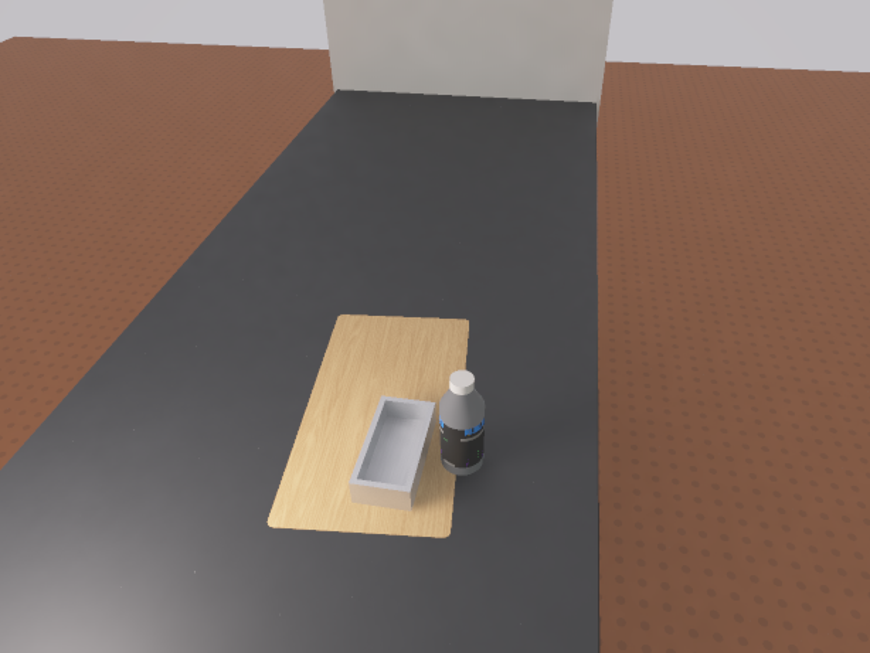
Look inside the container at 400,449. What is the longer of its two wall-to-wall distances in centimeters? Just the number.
14
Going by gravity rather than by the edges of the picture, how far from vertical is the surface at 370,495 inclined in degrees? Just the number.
0
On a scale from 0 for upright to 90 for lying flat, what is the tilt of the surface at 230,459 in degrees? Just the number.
90
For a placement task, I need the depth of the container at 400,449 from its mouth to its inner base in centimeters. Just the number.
3
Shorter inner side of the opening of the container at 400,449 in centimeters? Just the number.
6
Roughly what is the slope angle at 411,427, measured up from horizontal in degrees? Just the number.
1
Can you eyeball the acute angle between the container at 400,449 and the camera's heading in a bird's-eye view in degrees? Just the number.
13
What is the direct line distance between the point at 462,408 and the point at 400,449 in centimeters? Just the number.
14
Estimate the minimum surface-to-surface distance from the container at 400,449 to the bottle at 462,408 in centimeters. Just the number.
2
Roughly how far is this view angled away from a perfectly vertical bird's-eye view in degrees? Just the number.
51
